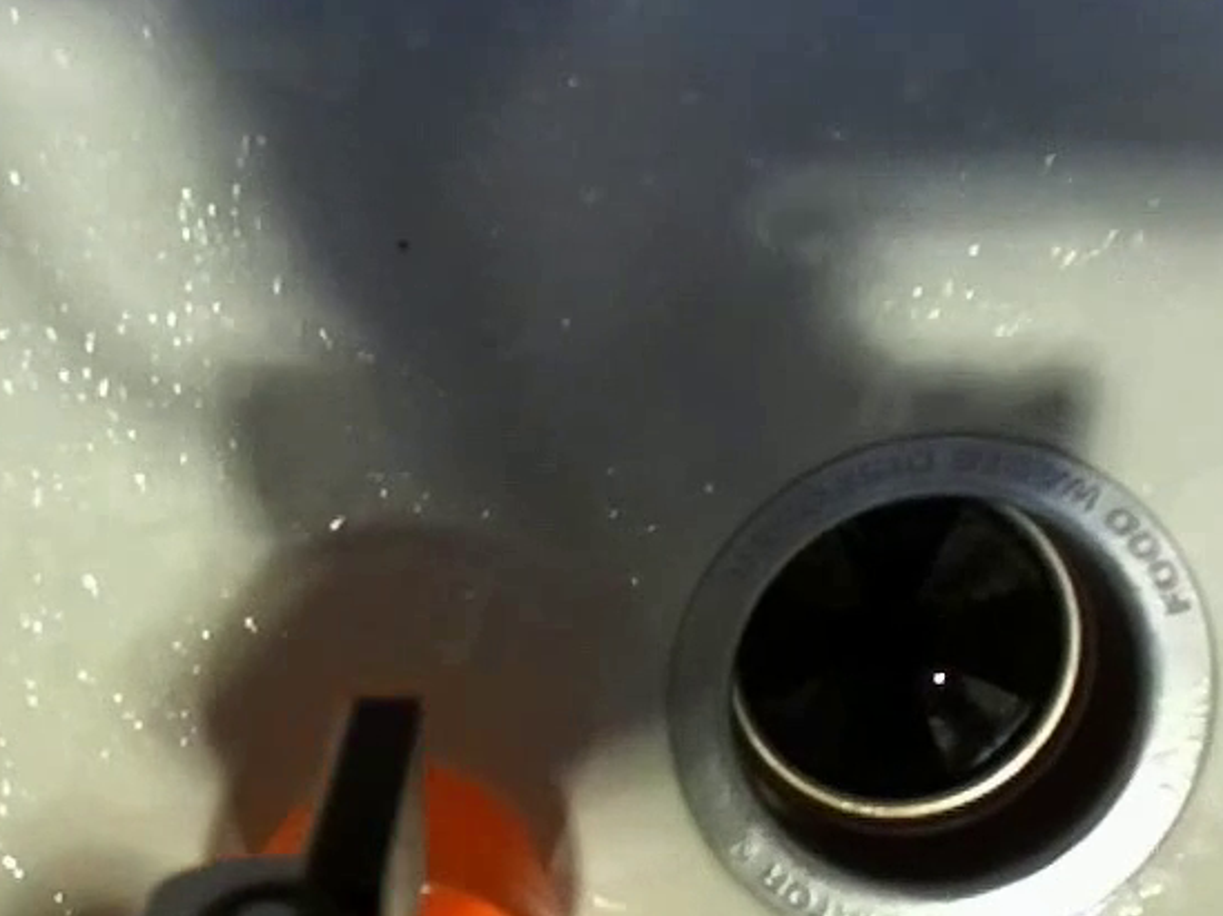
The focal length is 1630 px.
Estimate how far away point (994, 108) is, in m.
0.31
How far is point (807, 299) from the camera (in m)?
0.32
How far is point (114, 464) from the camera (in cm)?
32.2
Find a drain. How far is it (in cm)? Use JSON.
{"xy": [938, 700], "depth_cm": 35.4}
